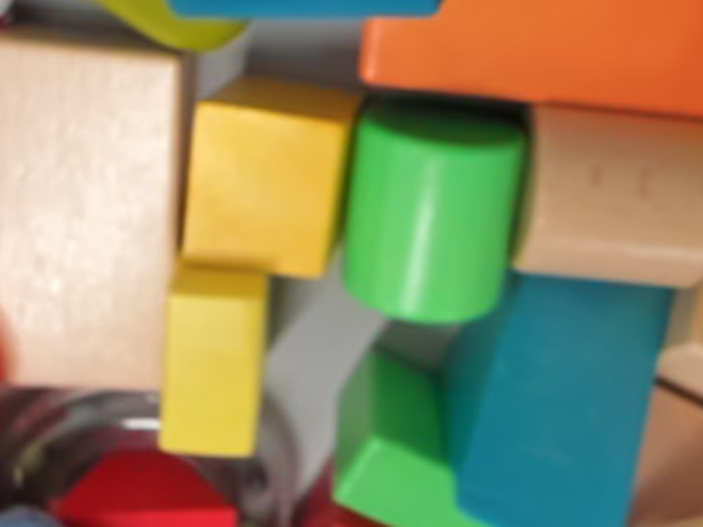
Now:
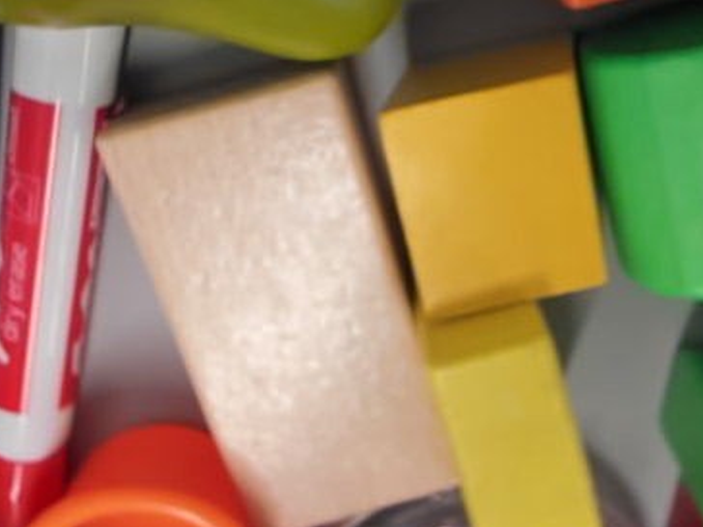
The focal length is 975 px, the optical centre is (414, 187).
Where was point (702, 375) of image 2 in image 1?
[372, 370]
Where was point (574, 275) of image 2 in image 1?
[298, 264]
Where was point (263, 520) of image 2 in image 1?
[5, 368]
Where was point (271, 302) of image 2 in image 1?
[71, 206]
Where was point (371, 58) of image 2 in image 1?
[211, 61]
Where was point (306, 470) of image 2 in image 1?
[52, 340]
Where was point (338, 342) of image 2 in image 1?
[112, 254]
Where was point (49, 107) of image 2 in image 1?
out of view
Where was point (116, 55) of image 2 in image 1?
out of view
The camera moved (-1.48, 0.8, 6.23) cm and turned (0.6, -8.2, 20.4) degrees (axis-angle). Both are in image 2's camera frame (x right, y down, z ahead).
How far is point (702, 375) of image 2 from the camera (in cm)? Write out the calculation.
In image 1: (372, 370)
Lens distortion: small
Corrected for the turn = (372, 370) rotated by (-0.6, 8.2, -20.4) degrees = (578, 360)
Parallax in x = 578 − 702 = -124 px
Pixels from centre = 578 − 414 = 164 px
Depth = (focal length × move right − pixels from centre × move ahead) ÷ parallax = (975 × (-1.48) − 164 × 6.23) ÷ (-124) = (-1443 − 1021.72) ÷ (-124) = -2464.72 ÷ (-124) = 19.9 cm
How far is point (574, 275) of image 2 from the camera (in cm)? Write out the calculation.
In image 1: (298, 264)
Lens distortion: small
Corrected for the turn = (298, 264) rotated by (-0.6, 8.2, -20.4) degrees = (471, 285)
Parallax in x = 471 − 574 = -103 px
Pixels from centre = 471 − 414 = 57 px
Depth = (focal length × move right − pixels from centre × move ahead) ÷ parallax = (975 × (-1.48) − 57 × 6.23) ÷ (-103) = (-1443 − 355.11) ÷ (-103) = -1798.11 ÷ (-103) = 17.5 cm
